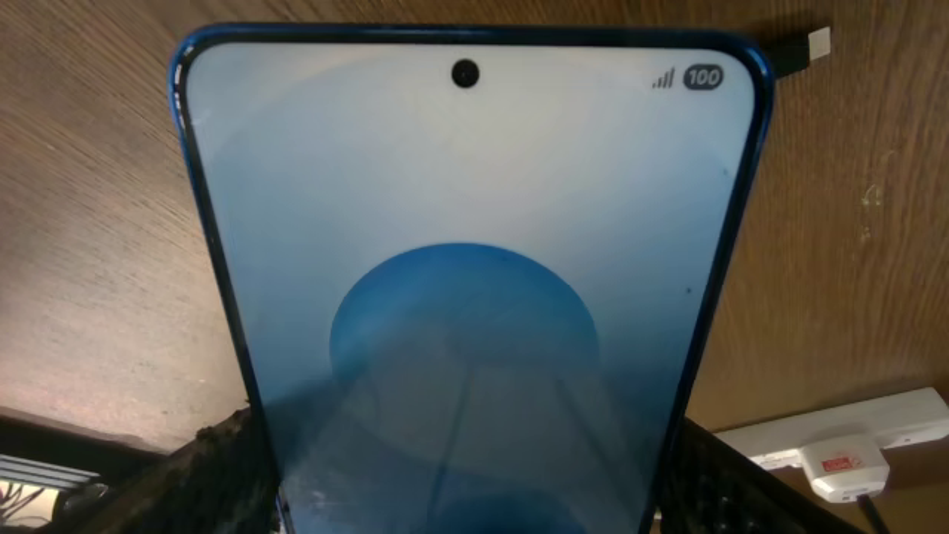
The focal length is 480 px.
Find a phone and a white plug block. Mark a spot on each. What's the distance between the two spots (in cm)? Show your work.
Phone: pixel (472, 184), depth ≈ 6.4 cm
White plug block: pixel (900, 420), depth ≈ 35.8 cm
Difference across the image ≈ 34.3 cm
Depth difference = 35.8 − 6.4 = 29.4 cm
Distance = √(difference across the image² + depth difference²) = √(34.3² + 29.4²) = 45.2 cm
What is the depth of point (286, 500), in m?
0.09
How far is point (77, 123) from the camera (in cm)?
14.6
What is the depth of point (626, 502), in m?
0.09
